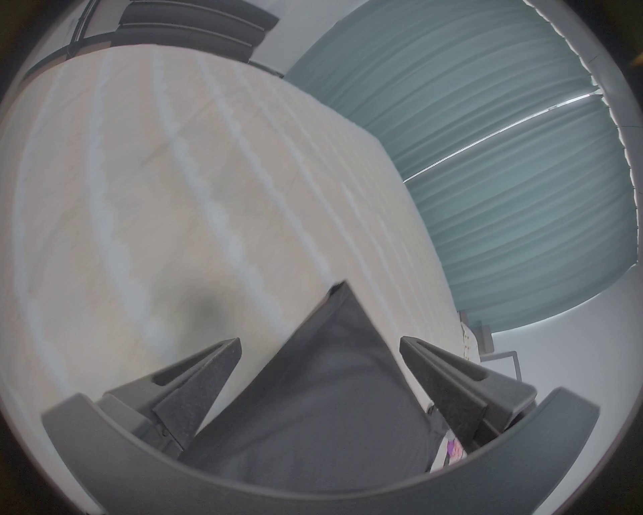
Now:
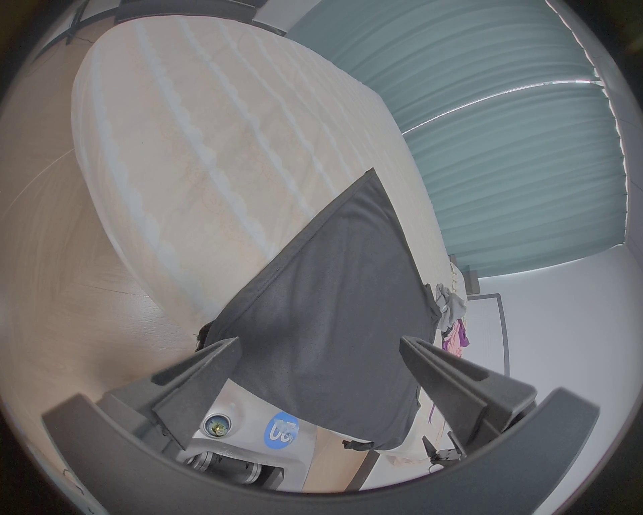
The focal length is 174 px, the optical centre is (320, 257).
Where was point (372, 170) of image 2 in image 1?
[346, 282]
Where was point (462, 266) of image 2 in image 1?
[474, 322]
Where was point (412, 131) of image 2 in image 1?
[416, 177]
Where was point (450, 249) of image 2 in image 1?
[461, 305]
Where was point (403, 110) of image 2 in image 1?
[406, 154]
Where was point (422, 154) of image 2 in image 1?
[428, 202]
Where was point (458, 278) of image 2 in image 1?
[471, 342]
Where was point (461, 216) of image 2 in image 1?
[473, 269]
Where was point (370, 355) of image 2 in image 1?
out of view
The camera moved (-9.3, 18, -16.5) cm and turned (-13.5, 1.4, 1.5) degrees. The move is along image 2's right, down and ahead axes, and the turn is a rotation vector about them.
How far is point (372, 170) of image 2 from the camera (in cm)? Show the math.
Same point in image 1: (346, 282)
Lens distortion: too large to triangulate
Estimated depth: about 36.6 cm
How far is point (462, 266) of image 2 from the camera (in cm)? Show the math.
Same point in image 1: (474, 322)
Lens distortion: too large to triangulate
Estimated depth: about 165.5 cm
